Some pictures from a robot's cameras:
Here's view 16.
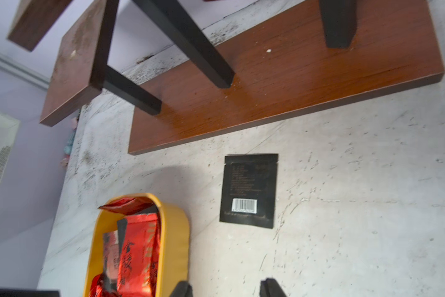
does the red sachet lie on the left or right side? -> left
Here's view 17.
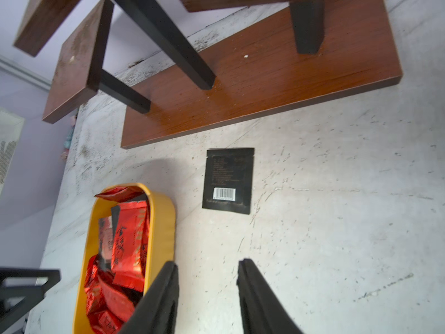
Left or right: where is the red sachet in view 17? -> left
